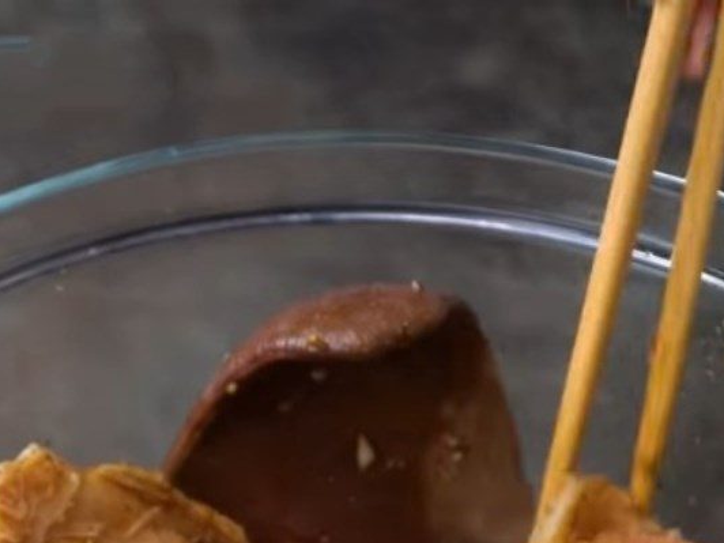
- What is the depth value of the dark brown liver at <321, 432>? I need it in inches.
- Roughly 29 inches.
